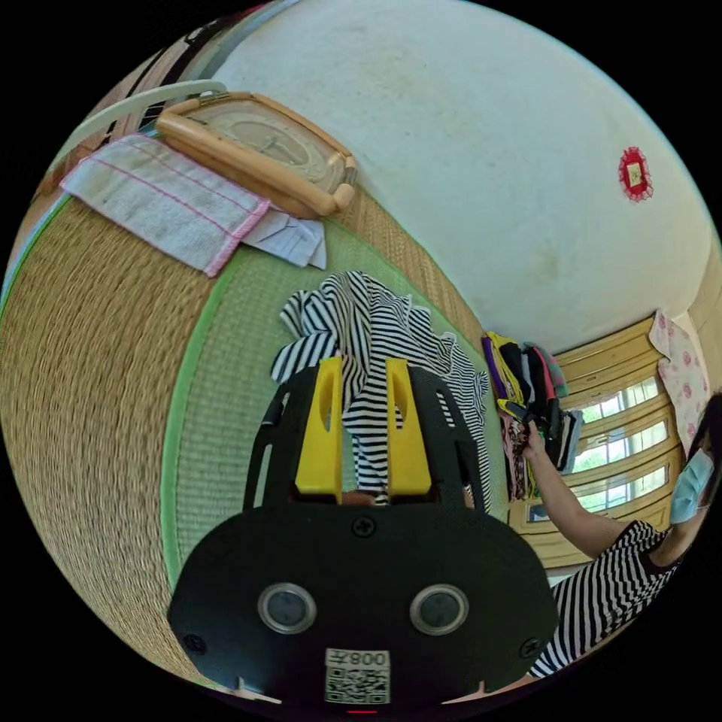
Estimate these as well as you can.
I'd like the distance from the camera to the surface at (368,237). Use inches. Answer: About 21.5 inches.
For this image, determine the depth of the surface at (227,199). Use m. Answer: About 0.230 metres.
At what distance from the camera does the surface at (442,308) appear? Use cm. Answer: About 82.3 centimetres.
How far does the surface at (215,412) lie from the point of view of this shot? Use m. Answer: About 0.192 metres.
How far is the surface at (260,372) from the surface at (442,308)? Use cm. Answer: About 77.4 centimetres.
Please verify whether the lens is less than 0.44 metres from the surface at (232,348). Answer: Yes.
